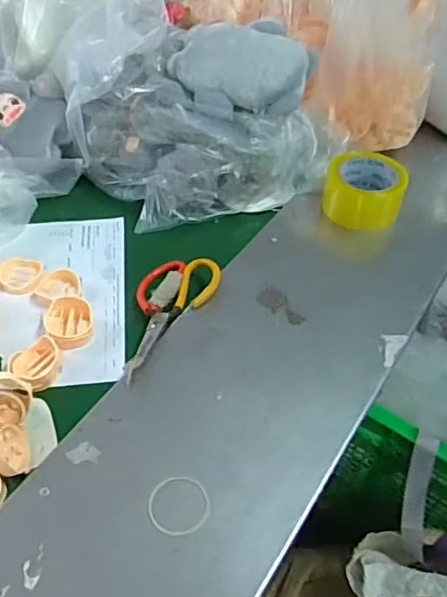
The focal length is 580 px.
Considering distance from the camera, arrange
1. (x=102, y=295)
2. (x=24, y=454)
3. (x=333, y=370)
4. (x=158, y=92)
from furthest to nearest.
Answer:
(x=158, y=92), (x=102, y=295), (x=333, y=370), (x=24, y=454)

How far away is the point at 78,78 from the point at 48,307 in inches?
13.67

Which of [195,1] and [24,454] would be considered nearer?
[24,454]

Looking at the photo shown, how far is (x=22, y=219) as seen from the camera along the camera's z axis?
0.82m

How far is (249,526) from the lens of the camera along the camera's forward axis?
51.9cm

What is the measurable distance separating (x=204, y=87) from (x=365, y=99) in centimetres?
23.7

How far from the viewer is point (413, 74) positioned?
0.82 m

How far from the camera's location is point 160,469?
21.90 inches

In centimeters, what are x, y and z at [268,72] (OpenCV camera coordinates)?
(6.1, -31.1, 81.3)

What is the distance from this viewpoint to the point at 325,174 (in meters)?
0.83

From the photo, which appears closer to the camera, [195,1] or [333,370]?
[333,370]

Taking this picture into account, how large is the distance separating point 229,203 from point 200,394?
37.1 cm

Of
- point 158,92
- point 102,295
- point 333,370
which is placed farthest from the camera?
point 158,92

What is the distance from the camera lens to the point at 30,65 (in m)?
0.93

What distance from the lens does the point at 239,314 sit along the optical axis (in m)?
0.68

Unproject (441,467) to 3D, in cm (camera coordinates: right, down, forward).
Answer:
(29.5, 22.8, 79.5)

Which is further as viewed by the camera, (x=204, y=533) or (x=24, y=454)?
(x=24, y=454)

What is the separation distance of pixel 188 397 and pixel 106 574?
0.610 ft

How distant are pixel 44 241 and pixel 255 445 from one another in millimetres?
436

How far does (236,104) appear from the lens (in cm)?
82.6

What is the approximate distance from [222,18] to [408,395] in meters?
0.65

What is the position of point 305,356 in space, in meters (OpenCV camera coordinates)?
(0.090, 0.064, 0.648)

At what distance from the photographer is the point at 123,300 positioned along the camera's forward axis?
0.74 metres
